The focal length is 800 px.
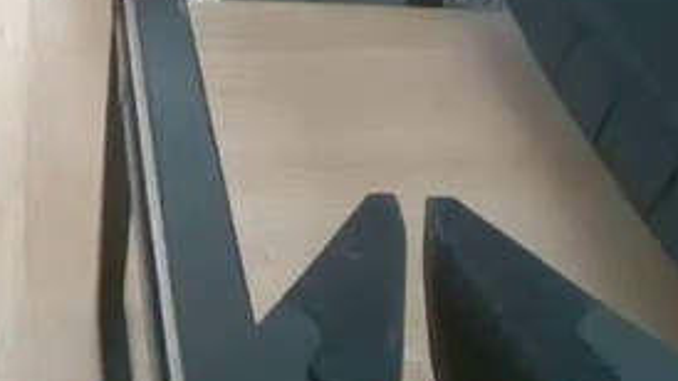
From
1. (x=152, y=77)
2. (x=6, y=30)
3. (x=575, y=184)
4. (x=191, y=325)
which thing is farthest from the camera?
(x=6, y=30)

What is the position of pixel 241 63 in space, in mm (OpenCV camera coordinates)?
(-26, -34, 214)

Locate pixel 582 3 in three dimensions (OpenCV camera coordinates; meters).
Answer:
(0.067, -0.051, 0.217)

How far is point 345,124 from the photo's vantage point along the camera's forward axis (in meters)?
0.205

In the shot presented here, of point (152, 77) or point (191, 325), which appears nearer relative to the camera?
point (191, 325)

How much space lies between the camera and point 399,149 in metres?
0.203

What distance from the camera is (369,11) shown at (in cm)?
24.5

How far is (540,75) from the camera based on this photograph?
23.9 centimetres

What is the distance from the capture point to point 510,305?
0.074 m

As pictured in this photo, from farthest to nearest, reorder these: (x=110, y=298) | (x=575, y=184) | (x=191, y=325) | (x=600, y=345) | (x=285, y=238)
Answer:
(x=110, y=298) > (x=575, y=184) > (x=285, y=238) > (x=191, y=325) > (x=600, y=345)

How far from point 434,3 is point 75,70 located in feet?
0.681

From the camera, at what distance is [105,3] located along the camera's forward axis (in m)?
0.465

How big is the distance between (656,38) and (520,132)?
43 millimetres

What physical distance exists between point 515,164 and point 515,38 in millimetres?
60

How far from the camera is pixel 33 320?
12.32 inches

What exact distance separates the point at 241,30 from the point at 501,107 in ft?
0.249

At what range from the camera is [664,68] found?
19.1cm

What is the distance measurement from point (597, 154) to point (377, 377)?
167mm

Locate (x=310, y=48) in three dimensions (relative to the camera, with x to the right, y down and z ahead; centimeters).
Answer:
(-0.8, -4.0, 22.5)

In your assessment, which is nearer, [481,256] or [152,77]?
[481,256]

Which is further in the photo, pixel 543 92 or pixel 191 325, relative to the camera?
pixel 543 92

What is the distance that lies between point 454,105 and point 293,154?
0.053 metres

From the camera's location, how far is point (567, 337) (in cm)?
6.7
